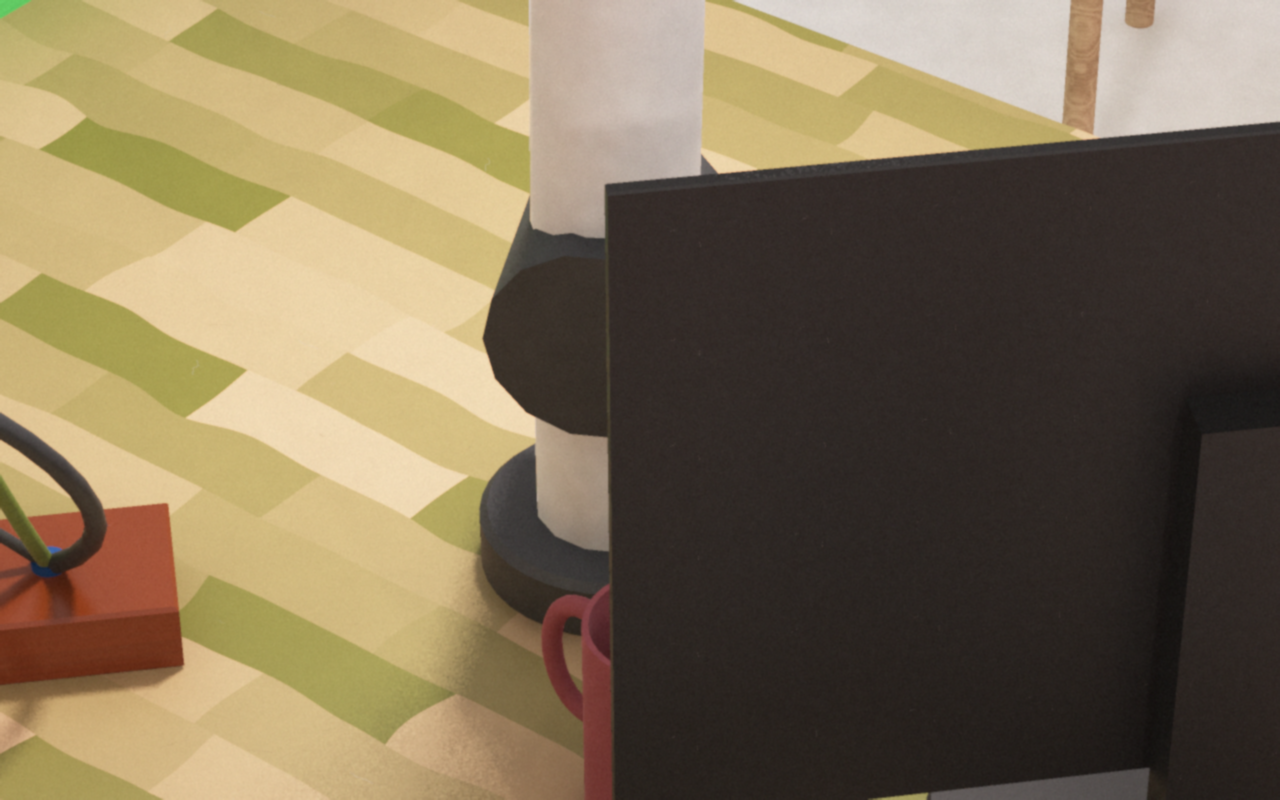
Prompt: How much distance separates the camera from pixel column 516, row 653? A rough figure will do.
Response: Roughly 1.9 metres from the viewpoint.

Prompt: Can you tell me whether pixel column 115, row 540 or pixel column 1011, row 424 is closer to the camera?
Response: The nearer one is pixel column 1011, row 424.

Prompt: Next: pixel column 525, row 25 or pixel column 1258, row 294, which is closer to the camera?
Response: I'd say pixel column 1258, row 294.

